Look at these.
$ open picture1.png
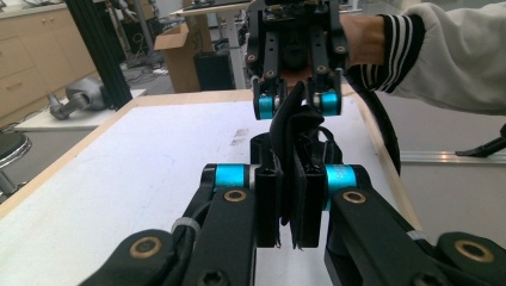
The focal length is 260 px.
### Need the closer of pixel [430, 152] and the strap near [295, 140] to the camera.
strap near [295, 140]

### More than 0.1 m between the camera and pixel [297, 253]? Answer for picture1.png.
Yes

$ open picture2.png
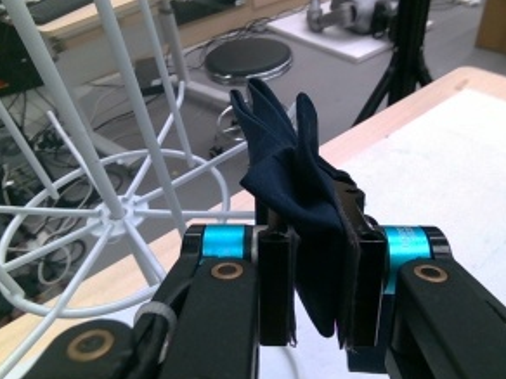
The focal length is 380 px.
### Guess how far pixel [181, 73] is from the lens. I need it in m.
1.959

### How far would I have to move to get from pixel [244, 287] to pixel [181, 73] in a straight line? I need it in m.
2.024

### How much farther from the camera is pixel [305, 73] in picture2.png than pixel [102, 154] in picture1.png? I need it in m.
1.633

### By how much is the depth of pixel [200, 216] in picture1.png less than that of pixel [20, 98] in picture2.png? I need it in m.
2.236

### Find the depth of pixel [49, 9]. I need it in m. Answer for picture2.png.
1.200

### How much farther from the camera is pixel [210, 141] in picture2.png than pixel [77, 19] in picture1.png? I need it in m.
0.565

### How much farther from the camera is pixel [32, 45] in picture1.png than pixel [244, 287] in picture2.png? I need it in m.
2.370

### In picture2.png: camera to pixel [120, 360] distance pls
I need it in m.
0.052

